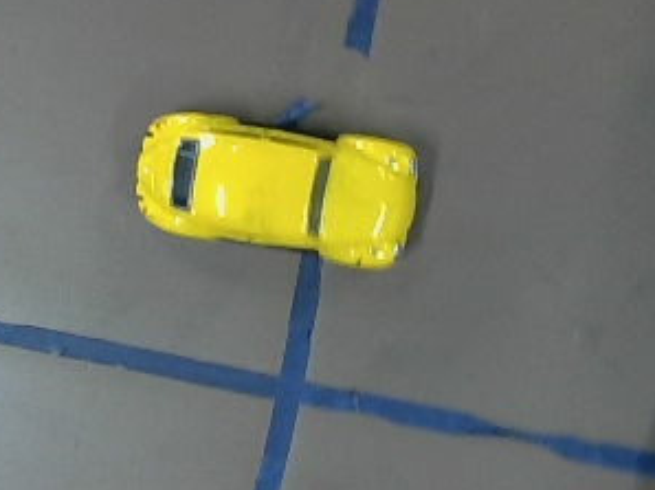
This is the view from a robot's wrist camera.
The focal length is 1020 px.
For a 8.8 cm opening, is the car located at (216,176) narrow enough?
yes

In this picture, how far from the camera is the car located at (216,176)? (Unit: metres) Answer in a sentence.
The car located at (216,176) sits 0.373 m from the camera.

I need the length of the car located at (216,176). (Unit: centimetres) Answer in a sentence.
The actual length of the car located at (216,176) is close to 10.6 cm.

